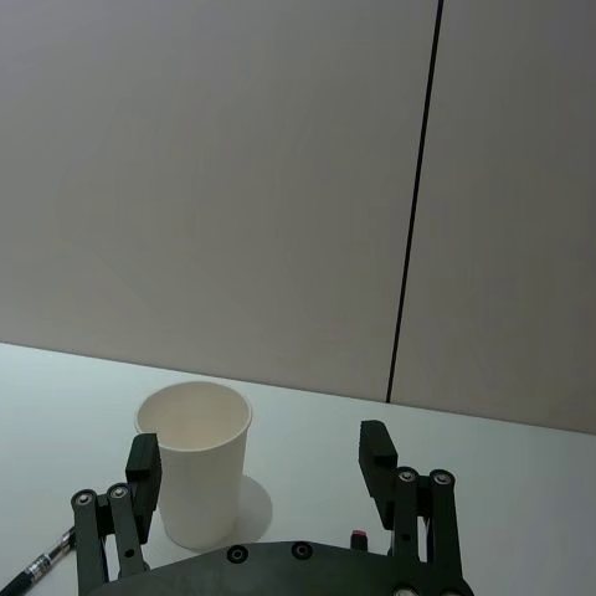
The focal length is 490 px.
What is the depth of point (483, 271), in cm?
48.5
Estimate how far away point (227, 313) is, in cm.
59.3
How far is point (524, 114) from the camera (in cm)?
41.6
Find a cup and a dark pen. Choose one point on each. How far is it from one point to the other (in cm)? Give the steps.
Cup: at (199, 419), depth: about 41.0 cm
Dark pen: at (40, 568), depth: about 37.8 cm
Difference in the image plane: about 16.3 cm
Depth difference = 41.0 - 37.8 = 3.2 cm
Total distance = sqrt(difference in the image plane^2 + depth difference^2) = sqrt(16.3^2 + 3.2^2) = 16.6 cm
